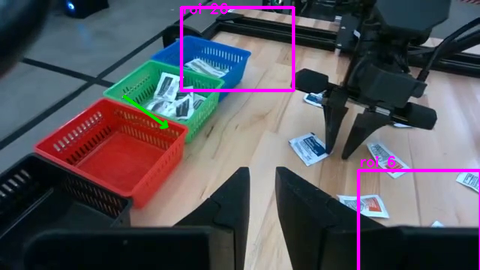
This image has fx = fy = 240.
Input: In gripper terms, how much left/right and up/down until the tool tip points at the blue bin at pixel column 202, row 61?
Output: Approximately 9.0 cm left and 3.3 cm up.
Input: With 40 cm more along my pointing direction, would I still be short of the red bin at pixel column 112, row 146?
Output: No
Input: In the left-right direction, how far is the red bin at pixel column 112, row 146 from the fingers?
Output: I'd say 20.2 cm left.
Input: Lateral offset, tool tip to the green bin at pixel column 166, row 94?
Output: 13.6 cm left, more or less.
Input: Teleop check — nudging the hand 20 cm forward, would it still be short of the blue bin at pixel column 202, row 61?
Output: Yes
